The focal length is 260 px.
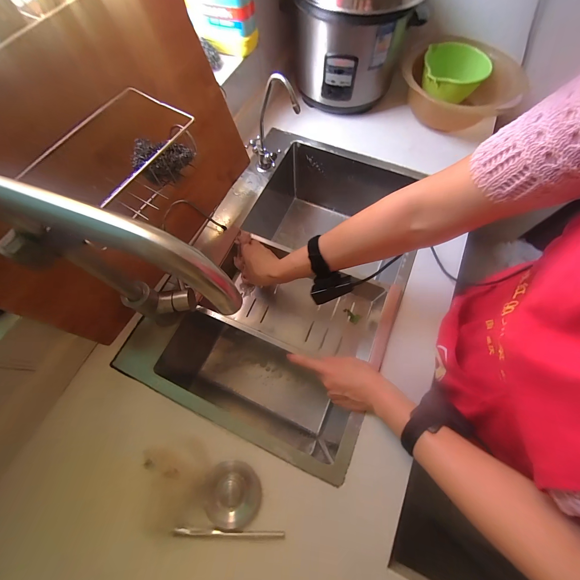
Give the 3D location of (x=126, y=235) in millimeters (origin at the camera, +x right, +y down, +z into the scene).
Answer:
(-100, -33, 159)

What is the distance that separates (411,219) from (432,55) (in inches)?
24.83

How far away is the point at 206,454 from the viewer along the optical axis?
0.406 m

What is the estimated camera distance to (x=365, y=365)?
0.445m

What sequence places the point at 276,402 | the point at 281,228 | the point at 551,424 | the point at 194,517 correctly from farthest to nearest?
the point at 281,228 → the point at 276,402 → the point at 194,517 → the point at 551,424

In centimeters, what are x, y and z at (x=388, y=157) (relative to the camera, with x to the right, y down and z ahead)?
(26.7, -35.8, 70.2)

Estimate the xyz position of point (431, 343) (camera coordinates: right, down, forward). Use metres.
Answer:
(0.276, 0.104, 0.507)

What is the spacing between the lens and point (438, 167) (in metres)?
0.682

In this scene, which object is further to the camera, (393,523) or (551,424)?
(393,523)

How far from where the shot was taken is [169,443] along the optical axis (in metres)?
0.417

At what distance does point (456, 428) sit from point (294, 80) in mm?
852

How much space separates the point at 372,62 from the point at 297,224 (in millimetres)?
424

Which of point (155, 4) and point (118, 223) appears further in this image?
point (155, 4)

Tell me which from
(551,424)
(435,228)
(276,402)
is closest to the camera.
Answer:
(551,424)

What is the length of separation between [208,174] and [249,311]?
0.281 meters

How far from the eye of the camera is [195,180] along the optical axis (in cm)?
45.6

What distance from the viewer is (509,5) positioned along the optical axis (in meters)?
0.731

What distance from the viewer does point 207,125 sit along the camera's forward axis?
0.457 meters

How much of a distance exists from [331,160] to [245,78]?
300mm

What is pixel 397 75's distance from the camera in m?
0.671

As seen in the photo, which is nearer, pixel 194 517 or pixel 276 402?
pixel 194 517

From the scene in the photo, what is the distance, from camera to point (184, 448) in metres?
0.408

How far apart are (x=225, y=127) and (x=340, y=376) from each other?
0.508 m
